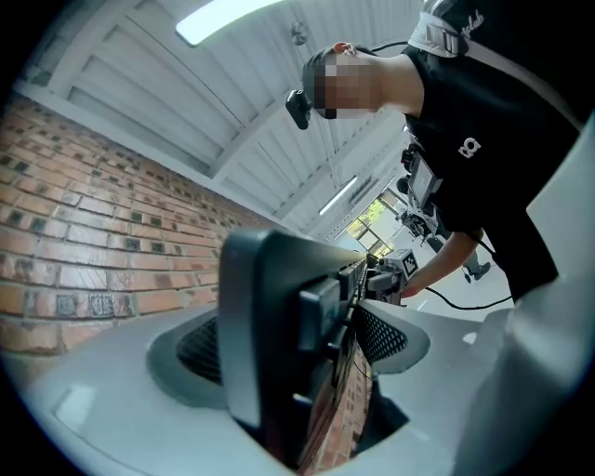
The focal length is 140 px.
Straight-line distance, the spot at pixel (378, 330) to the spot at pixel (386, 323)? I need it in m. That's roughly 0.013 m.
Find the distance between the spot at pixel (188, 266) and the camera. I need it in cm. Roughly 39.1 cm from the viewpoint.
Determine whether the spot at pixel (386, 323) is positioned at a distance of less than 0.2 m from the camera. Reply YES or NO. YES
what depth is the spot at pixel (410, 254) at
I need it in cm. Estimated at 31.4 cm.
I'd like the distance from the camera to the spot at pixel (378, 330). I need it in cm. 8.9 cm, roughly.
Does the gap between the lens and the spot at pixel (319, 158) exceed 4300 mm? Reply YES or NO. NO
